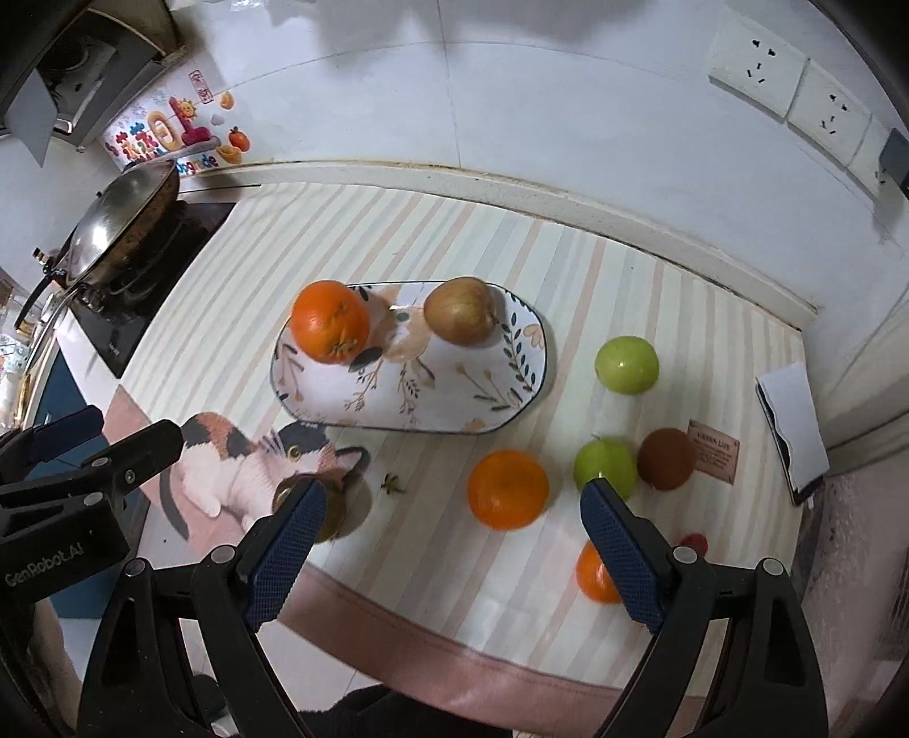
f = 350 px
Operator: Which of the orange-coloured fruit near (591,575) or the apple near (626,365) has the larger y coordinate if y increases upward in the image?
Robot: the apple
Operator: Were the photo printed and hung upside down on a wall, which of the orange-coloured fruit near (591,575) or the apple near (626,365) would be seen nearer the ceiling?
Robot: the orange-coloured fruit
Operator: For someone looking through this camera's viewfinder, is the apple near (626,365) on their left or right?
Robot: right
